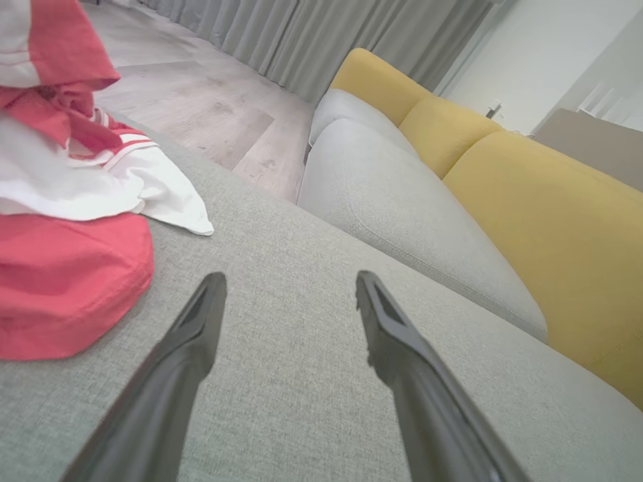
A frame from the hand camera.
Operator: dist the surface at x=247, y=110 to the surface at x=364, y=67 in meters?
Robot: Approx. 1.07 m
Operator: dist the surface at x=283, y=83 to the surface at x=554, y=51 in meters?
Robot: Approx. 2.32 m
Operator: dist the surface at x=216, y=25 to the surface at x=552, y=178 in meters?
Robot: Approx. 3.32 m
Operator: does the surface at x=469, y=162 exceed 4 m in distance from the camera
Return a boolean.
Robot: False
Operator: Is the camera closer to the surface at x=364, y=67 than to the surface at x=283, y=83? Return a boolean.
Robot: True
